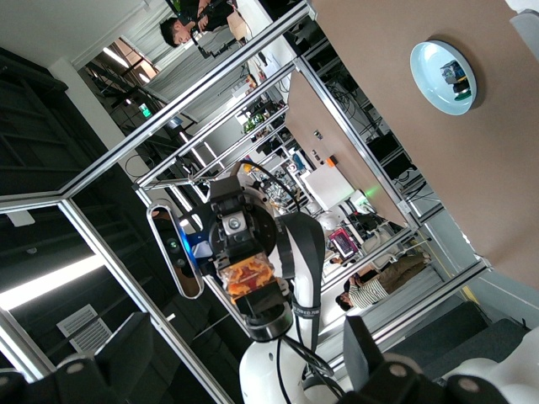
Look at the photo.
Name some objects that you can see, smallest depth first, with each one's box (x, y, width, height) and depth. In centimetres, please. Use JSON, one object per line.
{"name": "orange object", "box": [219, 252, 57, 50], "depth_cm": 36.0}
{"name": "light blue bowl", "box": [410, 40, 67, 75], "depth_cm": 72.5}
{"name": "white box", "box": [301, 164, 54, 46], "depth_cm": 271.4}

